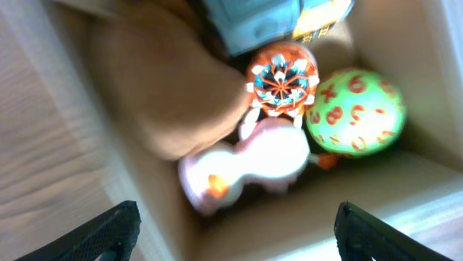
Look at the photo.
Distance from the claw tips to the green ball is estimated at one hundred eight millimetres.
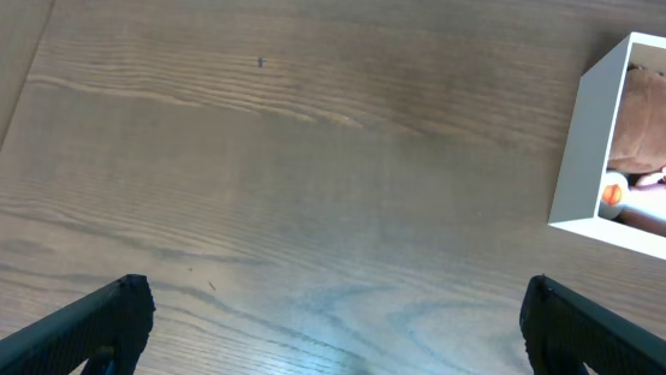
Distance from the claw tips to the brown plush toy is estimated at four hundred thirteen millimetres.
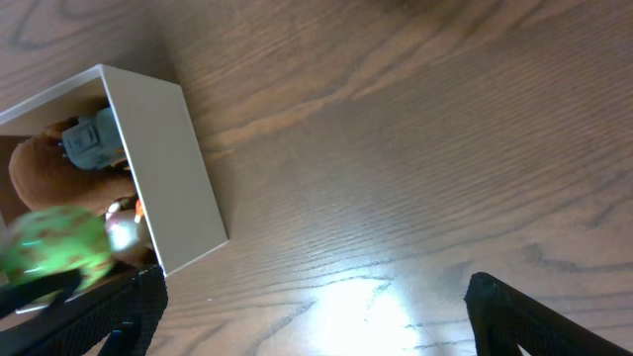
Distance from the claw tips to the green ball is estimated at three hundred four millimetres.
